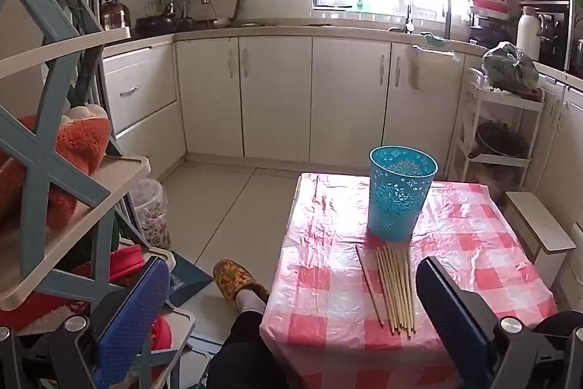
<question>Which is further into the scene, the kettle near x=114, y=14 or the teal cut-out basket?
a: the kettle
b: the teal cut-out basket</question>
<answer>a</answer>
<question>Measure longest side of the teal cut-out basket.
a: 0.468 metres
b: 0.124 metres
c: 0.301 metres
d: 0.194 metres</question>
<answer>d</answer>
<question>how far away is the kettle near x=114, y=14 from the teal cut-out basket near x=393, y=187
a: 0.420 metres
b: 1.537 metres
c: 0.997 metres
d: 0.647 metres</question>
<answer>b</answer>
